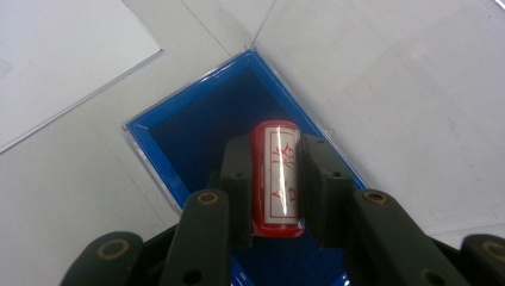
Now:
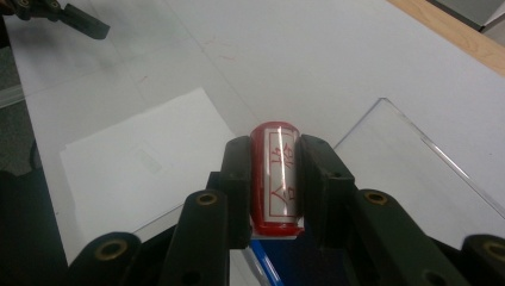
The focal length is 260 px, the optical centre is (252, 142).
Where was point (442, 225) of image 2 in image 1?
[422, 114]
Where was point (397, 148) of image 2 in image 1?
[370, 17]
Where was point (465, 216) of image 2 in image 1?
[451, 100]
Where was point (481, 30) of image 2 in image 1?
out of view
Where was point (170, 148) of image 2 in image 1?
[27, 37]
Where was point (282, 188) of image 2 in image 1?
moved
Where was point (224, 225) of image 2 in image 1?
on the gripper
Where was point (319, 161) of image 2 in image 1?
on the gripper
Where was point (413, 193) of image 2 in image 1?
[389, 76]
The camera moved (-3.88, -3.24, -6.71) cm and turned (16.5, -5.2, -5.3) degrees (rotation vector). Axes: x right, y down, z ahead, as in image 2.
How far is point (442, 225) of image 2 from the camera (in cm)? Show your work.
In image 1: (422, 114)
Lens distortion: small
With the camera's turn undone = (422, 114) rotated by (-16.5, 5.2, 5.3) degrees = (460, 209)
Parallax in x = 460 - 442 = 18 px
Pixels from centre = 460 - 252 = 208 px
Depth = (focal length · move right - pixels from centre · move ahead) / parallax = (260 · (-3.88) - 208 · (-6.71)) / 18 = (-1008.8 - (-1395.68)) / 18 = 386.88 / 18 = 21.5 cm
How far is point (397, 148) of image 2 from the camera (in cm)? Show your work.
In image 1: (370, 17)
Lens distortion: small
With the camera's turn undone = (370, 17) rotated by (-16.5, 5.2, 5.3) degrees = (396, 108)
Parallax in y = 108 - 148 = -40 px
Pixels from centre = 108 - 142 = -34 px
Depth = (focal length · move down - pixels from centre · move ahead) / parallax = (260 · (-3.24) - (-34) · (-6.71)) / (-40) = (-842.4 - 228.14) / (-40) = -1070.54 / (-40) = 26.8 cm
